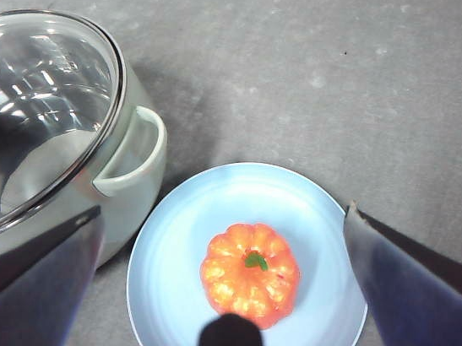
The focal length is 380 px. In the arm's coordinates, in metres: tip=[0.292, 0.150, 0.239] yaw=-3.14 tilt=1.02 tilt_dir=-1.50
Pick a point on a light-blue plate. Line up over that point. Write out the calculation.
Light-blue plate: pixel (176, 245)
Going straight down, the gripper lands at: (250, 331)
Error right in the image ≈ -0.068 m
Error up in the image ≈ 0.078 m
Image right, in the arm's axes = (cos(yaw), sin(yaw)) = (cos(-3.14), sin(-3.14)) = (-1.000, -0.002)
Image up, in the arm's axes = (-sin(yaw), cos(yaw)) = (0.002, -1.000)
Move = error right × image right + error up × image up = -0.068 × (-1.000, -0.002) + 0.078 × (0.002, -1.000) = (0.068, -0.078) m
Target = tip + move = (0.292, 0.150) + (0.068, -0.078) = (0.360, 0.072) m
Distance to move = √(0.068² + (-0.078)²) = 0.103 m
Lined up before moving (within 0.02 m)? 0.103 ≥ 0.02, so no
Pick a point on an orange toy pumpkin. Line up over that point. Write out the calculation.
Orange toy pumpkin: pixel (249, 279)
Going straight down, the gripper lands at: (250, 331)
Error right in the image ≈ 0.001 m
Error up in the image ≈ 0.029 m
Image right, in the arm's axes = (cos(yaw), sin(yaw)) = (cos(-3.14), sin(-3.14)) = (-1.000, -0.002)
Image up, in the arm's axes = (-sin(yaw), cos(yaw)) = (0.002, -1.000)
Move = error right × image right + error up × image up = 0.001 × (-1.000, -0.002) + 0.029 × (0.002, -1.000) = (-0.001, -0.029) m
Target = tip + move = (0.292, 0.150) + (-0.001, -0.029) = (0.291, 0.121) m
Distance to move = √((-0.001)² + (-0.029)²) = 0.029 m
Lined up before moving (within 0.02 m)? 0.029 ≥ 0.02, so no
